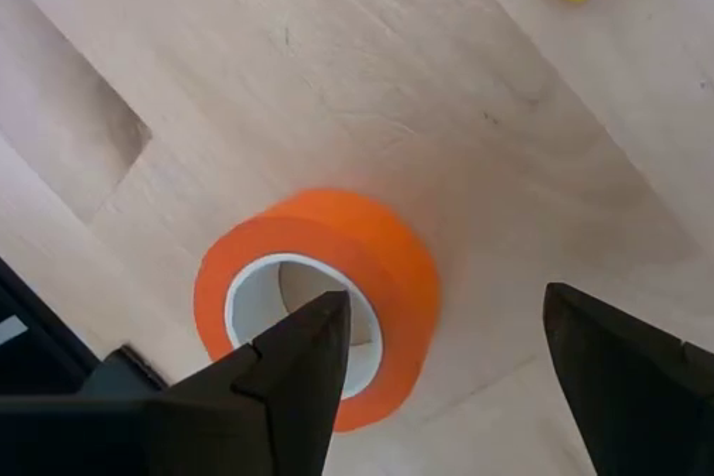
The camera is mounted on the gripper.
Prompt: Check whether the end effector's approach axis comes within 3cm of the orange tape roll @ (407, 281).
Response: yep

